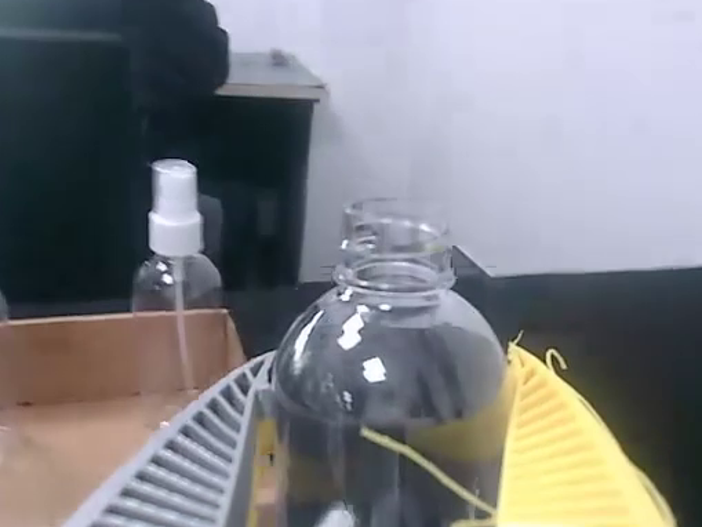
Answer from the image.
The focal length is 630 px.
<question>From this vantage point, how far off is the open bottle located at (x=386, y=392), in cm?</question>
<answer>10.3 centimetres or so.</answer>
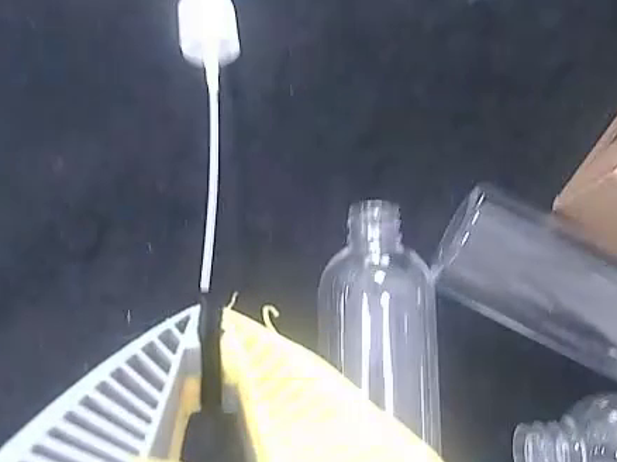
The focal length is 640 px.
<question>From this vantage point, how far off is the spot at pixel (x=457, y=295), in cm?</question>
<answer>24.5 centimetres or so.</answer>
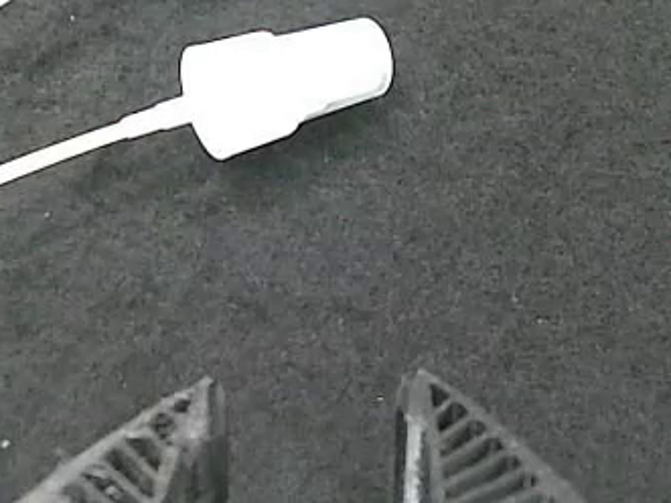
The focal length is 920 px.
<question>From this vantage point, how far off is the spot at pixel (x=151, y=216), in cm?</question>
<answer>18.5 centimetres or so.</answer>
